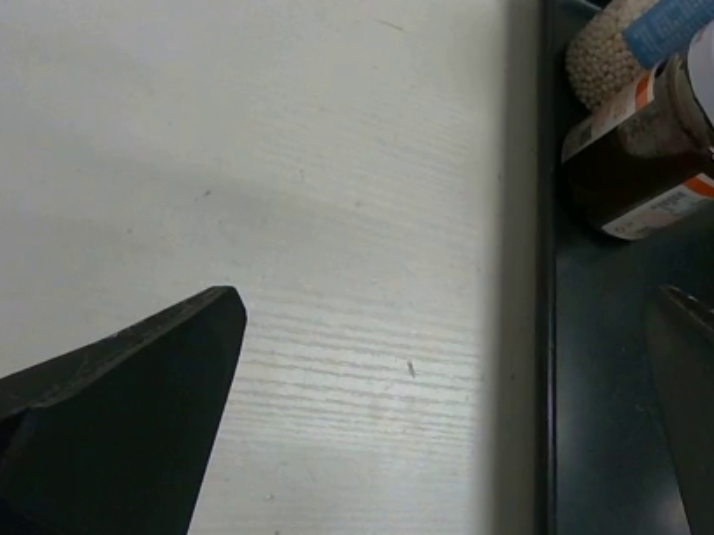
In which direction and by how much should the end effector translate sideways to align with the blue label near 678,13?
9.4cm to the right

Measured only along the gripper's pointing direction, how far away from the fingertips is the blue label near 678,13?
16.4cm

